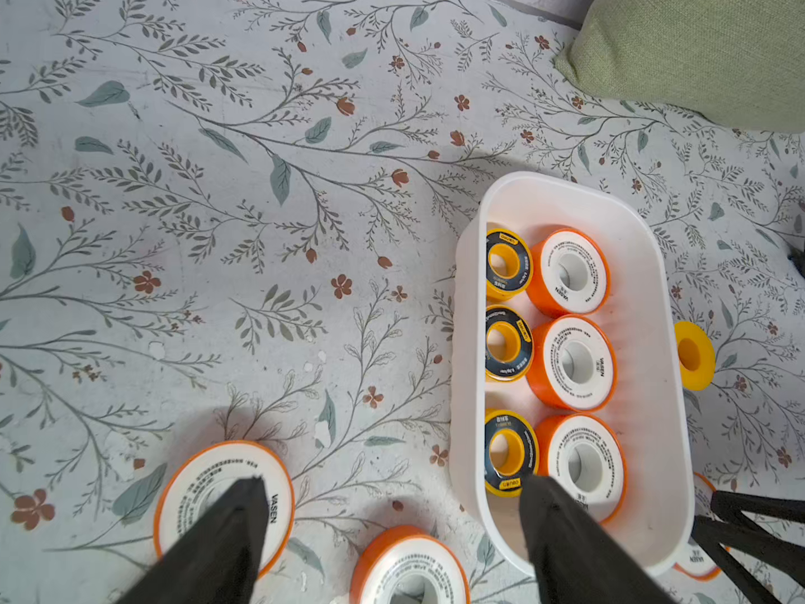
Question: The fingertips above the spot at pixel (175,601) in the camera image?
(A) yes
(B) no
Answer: A

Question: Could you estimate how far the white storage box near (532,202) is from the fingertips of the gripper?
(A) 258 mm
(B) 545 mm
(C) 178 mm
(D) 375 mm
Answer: A

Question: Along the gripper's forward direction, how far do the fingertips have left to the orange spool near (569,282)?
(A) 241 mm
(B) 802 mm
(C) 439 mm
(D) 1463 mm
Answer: A

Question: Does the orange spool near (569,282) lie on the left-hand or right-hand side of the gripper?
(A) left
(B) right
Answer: B

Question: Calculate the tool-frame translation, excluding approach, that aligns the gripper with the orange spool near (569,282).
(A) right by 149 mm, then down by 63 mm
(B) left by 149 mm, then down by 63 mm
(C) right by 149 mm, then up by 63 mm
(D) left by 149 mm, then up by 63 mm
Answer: A

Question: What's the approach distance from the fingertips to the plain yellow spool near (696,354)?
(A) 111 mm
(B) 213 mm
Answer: B

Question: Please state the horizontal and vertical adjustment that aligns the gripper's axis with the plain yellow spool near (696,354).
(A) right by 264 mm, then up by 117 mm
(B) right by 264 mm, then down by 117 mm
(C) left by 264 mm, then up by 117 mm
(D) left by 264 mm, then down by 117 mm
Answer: B

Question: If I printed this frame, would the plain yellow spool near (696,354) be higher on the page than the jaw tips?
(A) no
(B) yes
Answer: B

